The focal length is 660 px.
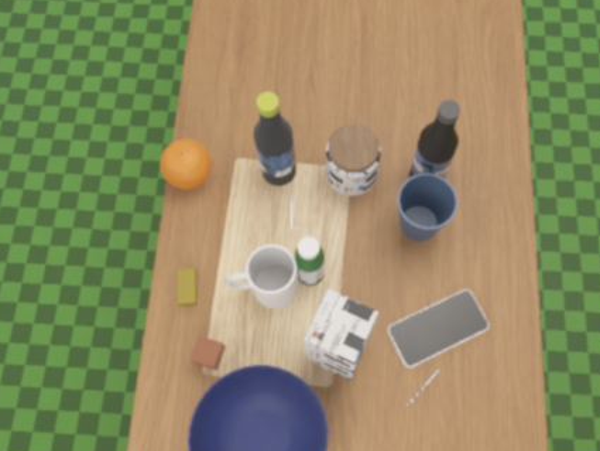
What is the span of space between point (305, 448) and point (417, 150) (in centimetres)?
47.6

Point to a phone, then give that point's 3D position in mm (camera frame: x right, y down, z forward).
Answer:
[438,328], at (216, 161, 1024)

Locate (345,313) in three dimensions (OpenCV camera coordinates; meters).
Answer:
(0.058, 0.113, 0.850)

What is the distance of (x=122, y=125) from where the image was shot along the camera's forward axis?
6.085ft

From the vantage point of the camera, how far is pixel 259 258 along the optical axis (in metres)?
1.01

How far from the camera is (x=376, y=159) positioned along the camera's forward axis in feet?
3.35

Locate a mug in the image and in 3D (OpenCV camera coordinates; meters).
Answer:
(268,276), at (-0.050, 0.082, 1.067)

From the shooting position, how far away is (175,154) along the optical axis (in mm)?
1067

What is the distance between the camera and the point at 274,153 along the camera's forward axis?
39.45 inches

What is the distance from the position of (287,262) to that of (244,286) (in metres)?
0.08

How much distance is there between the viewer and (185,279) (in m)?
1.06

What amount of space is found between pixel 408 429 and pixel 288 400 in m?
0.18

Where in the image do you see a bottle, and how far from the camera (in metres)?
(309, 262), 0.958 metres

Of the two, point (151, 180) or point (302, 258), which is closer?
point (302, 258)

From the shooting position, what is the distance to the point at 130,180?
1.80 meters

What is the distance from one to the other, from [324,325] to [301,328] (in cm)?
20.1

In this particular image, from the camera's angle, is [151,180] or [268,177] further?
[151,180]

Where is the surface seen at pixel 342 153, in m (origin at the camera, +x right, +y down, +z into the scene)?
(0.066, -0.112, 1.023)

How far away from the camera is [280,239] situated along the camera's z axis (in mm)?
1091
